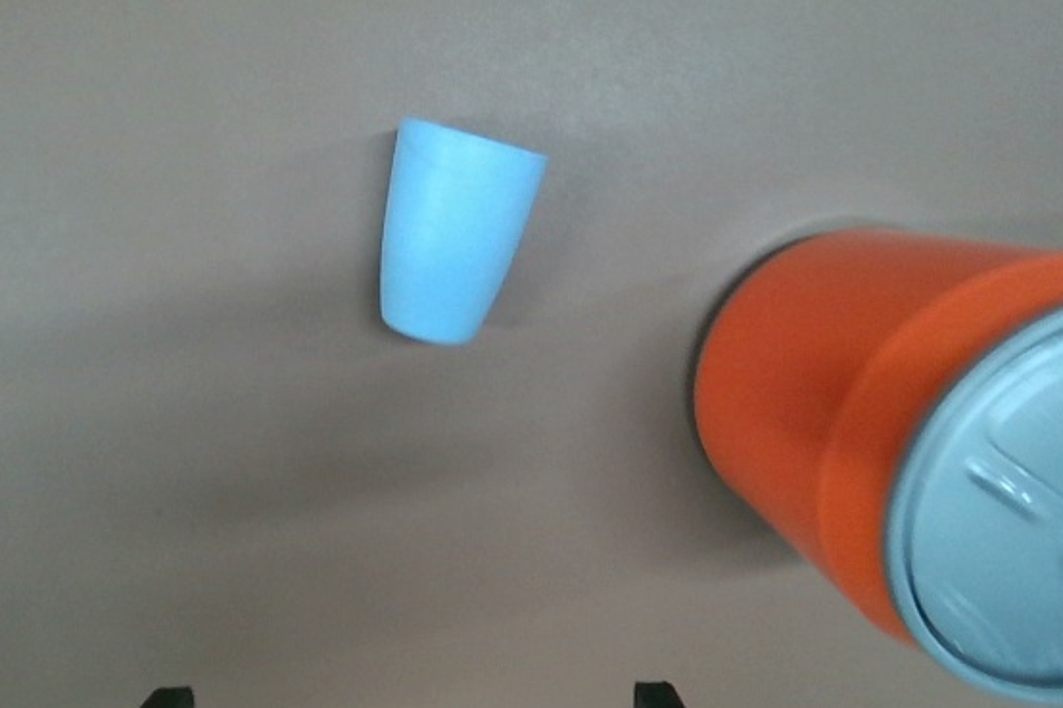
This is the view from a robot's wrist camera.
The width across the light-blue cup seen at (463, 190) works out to 6.9 cm.
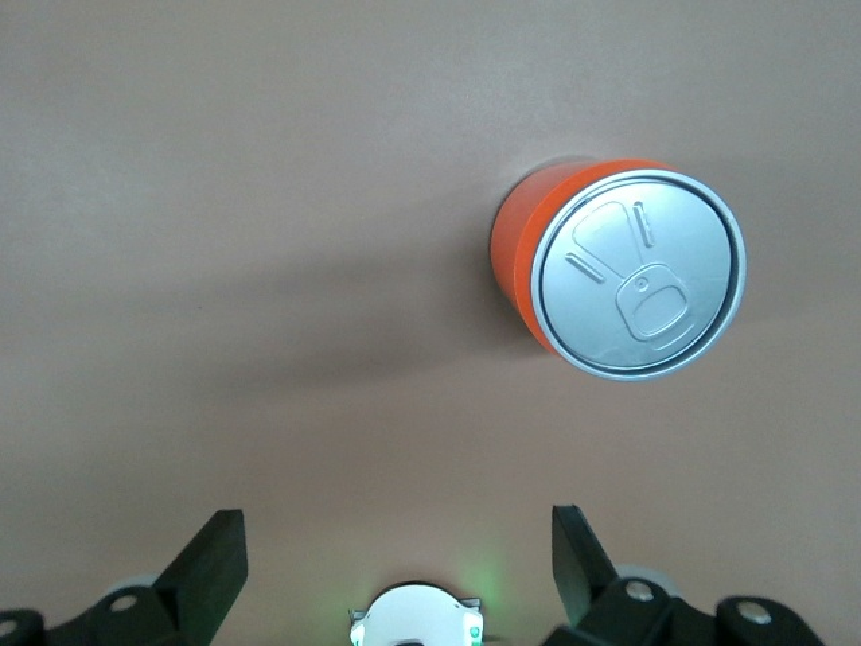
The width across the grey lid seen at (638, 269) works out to 16.1 cm.
